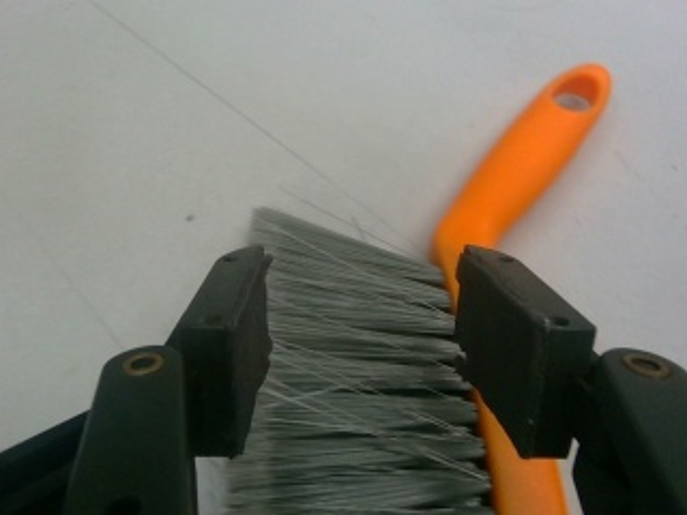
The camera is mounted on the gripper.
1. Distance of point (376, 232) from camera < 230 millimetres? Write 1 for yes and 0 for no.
1
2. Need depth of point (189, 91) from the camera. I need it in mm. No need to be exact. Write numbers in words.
Two hundred two millimetres
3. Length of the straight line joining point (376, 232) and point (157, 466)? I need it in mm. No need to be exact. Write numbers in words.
One hundred twenty-five millimetres
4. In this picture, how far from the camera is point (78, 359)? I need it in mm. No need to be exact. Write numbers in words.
One hundred forty millimetres
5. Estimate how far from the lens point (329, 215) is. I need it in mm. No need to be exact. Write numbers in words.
One hundred sixty-nine millimetres
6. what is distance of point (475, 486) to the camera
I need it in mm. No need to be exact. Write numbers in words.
One hundred seven millimetres
